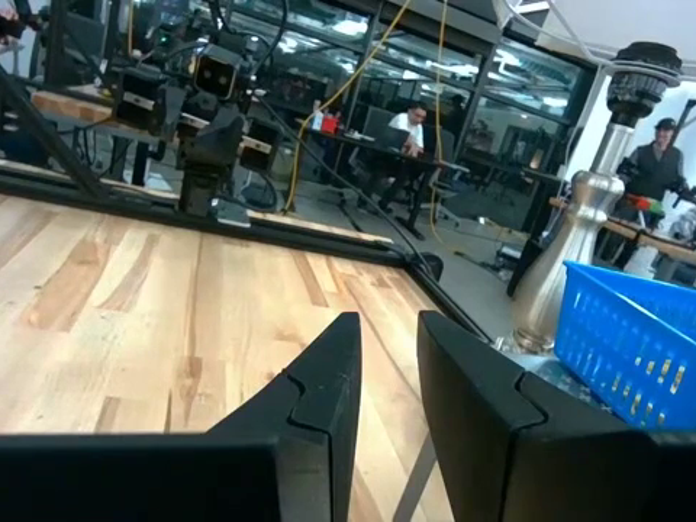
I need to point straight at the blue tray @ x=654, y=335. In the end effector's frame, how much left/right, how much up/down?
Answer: right by 13.0 cm, down by 5.5 cm
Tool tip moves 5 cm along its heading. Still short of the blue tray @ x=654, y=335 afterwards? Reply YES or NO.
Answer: YES
